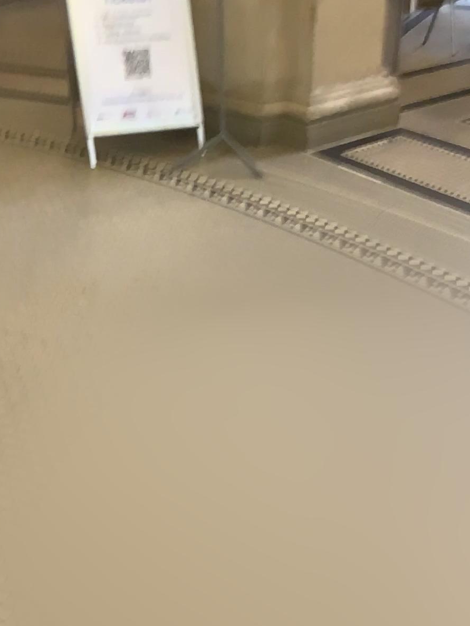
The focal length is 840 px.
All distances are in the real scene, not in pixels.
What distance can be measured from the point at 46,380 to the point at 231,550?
3.26ft

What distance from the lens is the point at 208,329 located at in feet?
10.1

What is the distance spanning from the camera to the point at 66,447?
8.14ft

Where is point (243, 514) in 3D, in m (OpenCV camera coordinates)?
(0.02, 0.54, 2.23)

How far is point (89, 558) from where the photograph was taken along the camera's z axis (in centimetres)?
210

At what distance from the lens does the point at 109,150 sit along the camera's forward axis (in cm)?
480

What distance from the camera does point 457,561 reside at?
2.07 meters

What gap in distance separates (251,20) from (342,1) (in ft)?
2.11

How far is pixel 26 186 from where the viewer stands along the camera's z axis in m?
4.35

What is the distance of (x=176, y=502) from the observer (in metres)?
2.28

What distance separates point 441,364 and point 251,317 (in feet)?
2.38

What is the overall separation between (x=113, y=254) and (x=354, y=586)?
2.06 metres

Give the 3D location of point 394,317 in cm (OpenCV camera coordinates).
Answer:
(59, 2, 313)

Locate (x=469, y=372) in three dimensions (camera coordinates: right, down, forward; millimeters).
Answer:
(777, 199, 2796)

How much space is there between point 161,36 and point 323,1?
36.9 inches

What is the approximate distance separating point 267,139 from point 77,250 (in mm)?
1602

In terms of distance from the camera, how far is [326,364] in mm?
2861

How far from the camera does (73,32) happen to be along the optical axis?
4.59 metres
